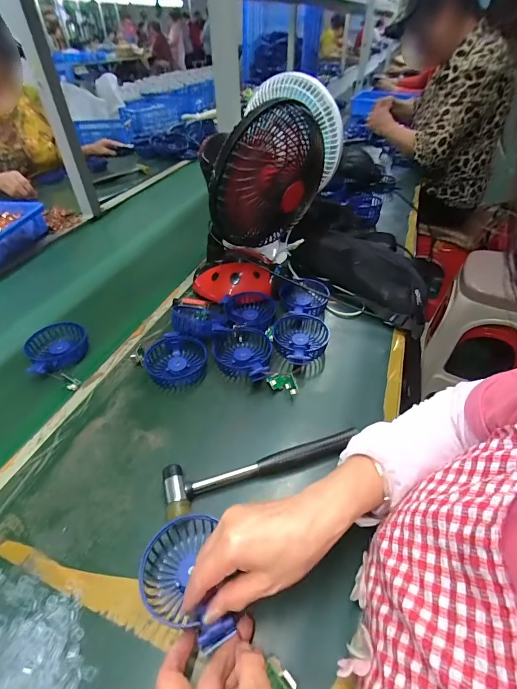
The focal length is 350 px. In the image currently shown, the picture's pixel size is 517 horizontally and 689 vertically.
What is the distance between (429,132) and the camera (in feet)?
2.985

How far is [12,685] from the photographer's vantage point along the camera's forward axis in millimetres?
275

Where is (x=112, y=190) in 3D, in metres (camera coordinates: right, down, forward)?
(-0.479, -0.505, 1.143)

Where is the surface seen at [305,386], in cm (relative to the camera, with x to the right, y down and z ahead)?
(7.0, 6.3, 52.2)

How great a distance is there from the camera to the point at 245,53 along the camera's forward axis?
1882 millimetres

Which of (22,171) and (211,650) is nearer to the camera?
(211,650)

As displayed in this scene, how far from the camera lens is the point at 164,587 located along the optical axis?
32.8 centimetres

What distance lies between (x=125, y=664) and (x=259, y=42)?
2217mm

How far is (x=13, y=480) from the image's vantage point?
0.401 m

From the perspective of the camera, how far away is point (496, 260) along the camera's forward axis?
970 mm

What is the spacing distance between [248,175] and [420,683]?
0.499 meters

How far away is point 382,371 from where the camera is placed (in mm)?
537

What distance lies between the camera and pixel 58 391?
57.1cm

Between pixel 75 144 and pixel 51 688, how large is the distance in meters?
0.970

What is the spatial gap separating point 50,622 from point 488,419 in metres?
0.414

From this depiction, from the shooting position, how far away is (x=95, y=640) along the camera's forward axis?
301 mm

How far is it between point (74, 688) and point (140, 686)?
0.170ft

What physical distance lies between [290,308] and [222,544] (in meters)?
0.412

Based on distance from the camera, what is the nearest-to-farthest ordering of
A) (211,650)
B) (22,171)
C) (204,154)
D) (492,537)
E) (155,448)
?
(492,537) < (211,650) < (155,448) < (204,154) < (22,171)

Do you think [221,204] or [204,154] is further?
[204,154]

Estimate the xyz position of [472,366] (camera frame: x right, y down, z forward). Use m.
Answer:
(1.094, 0.112, 1.786)

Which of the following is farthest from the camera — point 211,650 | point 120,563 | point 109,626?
point 120,563

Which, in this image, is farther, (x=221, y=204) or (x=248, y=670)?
(x=221, y=204)
